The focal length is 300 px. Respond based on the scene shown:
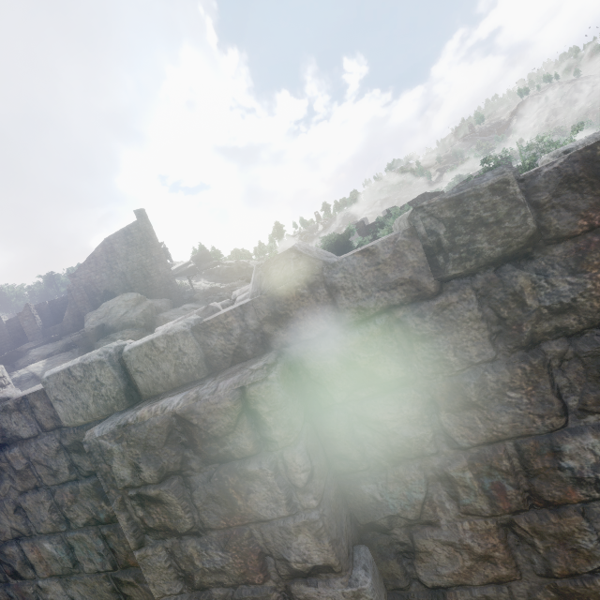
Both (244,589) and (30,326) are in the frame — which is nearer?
(244,589)

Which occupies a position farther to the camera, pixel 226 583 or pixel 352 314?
pixel 226 583

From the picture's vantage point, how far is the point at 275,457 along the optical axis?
4.79 feet

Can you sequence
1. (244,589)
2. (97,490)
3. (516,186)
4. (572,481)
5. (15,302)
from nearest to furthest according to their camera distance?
(516,186) → (572,481) → (244,589) → (97,490) → (15,302)

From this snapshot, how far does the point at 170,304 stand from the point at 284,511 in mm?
35305

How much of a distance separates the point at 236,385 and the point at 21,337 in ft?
158

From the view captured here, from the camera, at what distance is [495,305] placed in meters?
1.38

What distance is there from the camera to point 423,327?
1.47 m

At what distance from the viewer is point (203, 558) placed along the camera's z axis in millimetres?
1684

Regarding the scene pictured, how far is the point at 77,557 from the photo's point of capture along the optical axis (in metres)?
2.50

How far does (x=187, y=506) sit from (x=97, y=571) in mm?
1741

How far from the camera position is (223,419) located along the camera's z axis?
58.7 inches

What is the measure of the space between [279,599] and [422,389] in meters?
1.37

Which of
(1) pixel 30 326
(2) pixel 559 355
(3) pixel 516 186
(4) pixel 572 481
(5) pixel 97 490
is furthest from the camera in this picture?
(1) pixel 30 326

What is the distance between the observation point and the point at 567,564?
155 cm

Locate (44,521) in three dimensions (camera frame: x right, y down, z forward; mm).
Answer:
(-2122, 1842, 2492)

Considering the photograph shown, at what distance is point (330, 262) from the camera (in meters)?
1.69

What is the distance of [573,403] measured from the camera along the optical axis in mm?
1385

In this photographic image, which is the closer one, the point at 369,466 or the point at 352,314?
the point at 352,314

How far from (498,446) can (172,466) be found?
5.55ft

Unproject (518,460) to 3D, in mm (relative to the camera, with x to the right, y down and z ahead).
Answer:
(1092, 802, 1497)

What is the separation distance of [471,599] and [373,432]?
3.78 ft

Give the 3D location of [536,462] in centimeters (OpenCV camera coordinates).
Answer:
(117, 80, 148)
